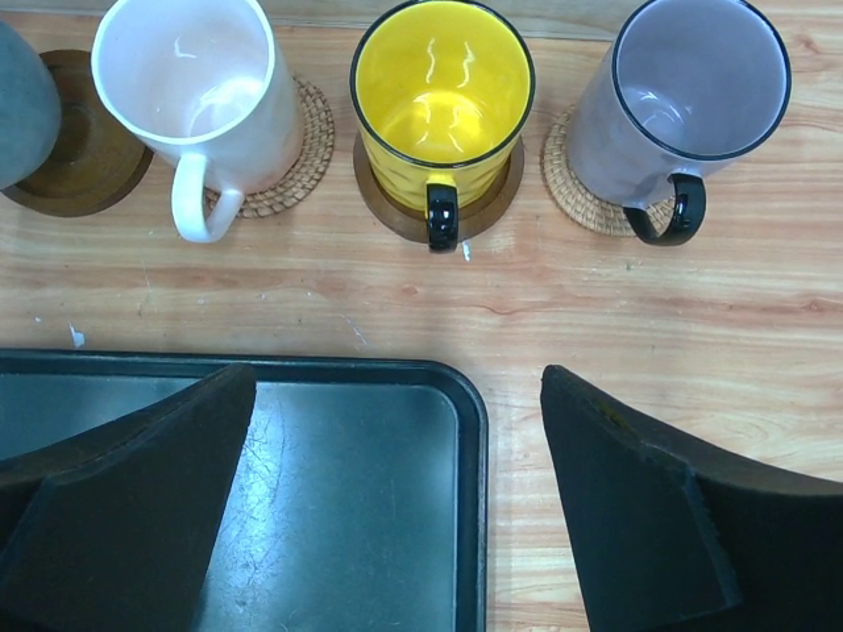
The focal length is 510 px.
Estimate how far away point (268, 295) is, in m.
0.33
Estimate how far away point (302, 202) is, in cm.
33.2
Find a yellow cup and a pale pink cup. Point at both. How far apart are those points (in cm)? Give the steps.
Yellow cup: at (443, 75), depth: about 29.4 cm
Pale pink cup: at (191, 73), depth: about 29.8 cm
Offset in the image plane: about 14.7 cm
Depth offset = 29.8 - 29.4 = 0.4 cm
Straight-line distance = sqrt(offset in the image plane^2 + depth offset^2) = sqrt(14.7^2 + 0.4^2) = 14.7 cm
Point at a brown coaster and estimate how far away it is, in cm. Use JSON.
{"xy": [98, 161], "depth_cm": 32.5}
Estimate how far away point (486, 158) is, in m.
0.24
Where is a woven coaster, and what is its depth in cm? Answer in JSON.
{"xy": [308, 170], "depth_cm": 32.9}
